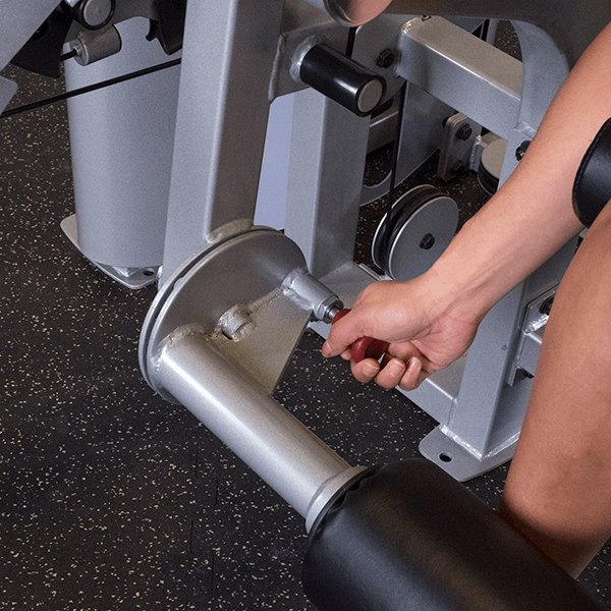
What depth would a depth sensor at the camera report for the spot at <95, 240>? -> ~6.7 feet
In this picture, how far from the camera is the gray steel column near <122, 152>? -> ~6.3 feet
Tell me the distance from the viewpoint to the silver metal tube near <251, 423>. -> ~4.5 feet
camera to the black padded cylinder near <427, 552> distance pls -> ~3.9 feet
